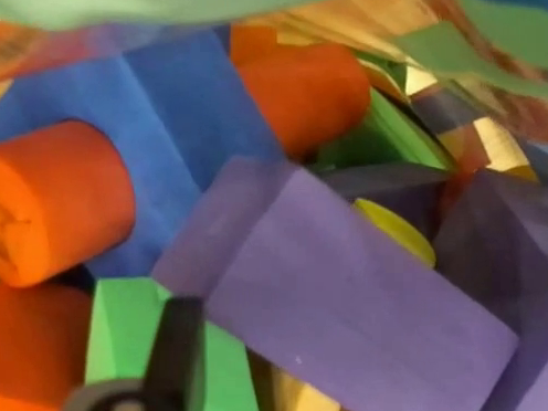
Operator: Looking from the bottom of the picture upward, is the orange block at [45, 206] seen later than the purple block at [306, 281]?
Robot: Yes
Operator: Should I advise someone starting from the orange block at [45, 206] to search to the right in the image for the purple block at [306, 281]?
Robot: Yes
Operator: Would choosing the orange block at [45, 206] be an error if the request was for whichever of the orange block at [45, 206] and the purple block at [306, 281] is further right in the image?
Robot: Yes
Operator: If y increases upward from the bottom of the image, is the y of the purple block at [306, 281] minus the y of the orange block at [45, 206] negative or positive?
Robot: Negative
